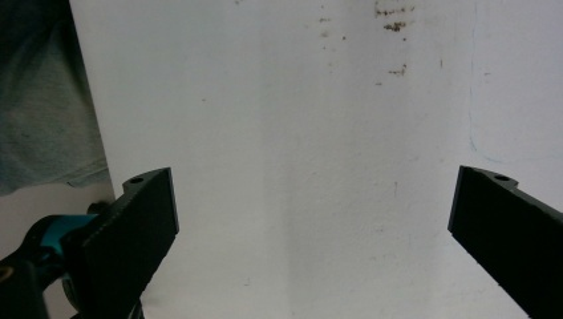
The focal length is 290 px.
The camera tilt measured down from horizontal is 78 deg.
